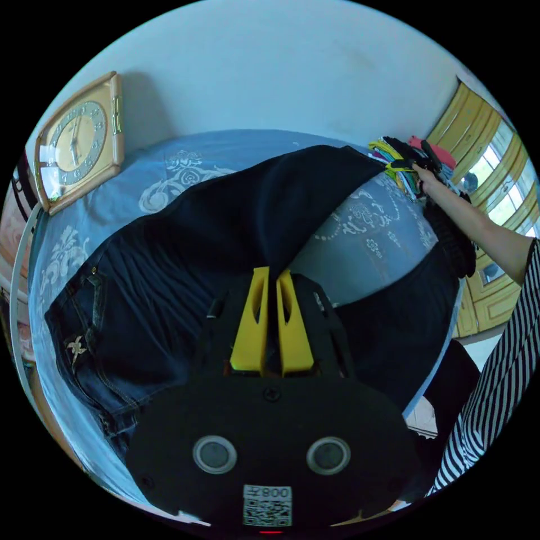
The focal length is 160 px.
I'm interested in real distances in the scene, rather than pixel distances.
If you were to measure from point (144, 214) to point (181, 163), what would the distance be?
0.670 feet

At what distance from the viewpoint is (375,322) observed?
27.4 centimetres

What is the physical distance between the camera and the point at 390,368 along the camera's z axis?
0.240m

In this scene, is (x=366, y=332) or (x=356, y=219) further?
(x=356, y=219)

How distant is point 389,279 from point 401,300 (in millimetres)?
64

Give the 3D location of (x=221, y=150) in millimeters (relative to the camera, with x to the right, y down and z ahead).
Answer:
(-159, -393, 393)

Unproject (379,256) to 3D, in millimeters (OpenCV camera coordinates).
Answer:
(283, -49, 358)

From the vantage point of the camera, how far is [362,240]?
364 mm

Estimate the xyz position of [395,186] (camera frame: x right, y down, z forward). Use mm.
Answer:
(642, -460, 594)

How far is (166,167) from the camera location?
1.079ft

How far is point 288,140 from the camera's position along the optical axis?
49.5cm

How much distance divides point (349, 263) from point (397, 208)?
1.526 feet

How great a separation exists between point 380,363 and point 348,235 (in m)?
0.298

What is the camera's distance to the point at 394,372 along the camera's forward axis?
0.779 ft

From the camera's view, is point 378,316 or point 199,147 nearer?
point 378,316

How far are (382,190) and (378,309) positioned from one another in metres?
0.550

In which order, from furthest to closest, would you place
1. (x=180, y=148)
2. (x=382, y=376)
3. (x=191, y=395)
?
(x=180, y=148)
(x=382, y=376)
(x=191, y=395)

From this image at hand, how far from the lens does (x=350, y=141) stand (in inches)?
27.29

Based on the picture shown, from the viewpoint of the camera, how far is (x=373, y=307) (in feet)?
0.943

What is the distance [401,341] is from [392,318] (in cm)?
6.1

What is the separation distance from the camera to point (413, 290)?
0.334m

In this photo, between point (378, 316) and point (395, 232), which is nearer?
point (378, 316)

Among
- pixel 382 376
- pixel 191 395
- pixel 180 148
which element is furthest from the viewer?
pixel 180 148
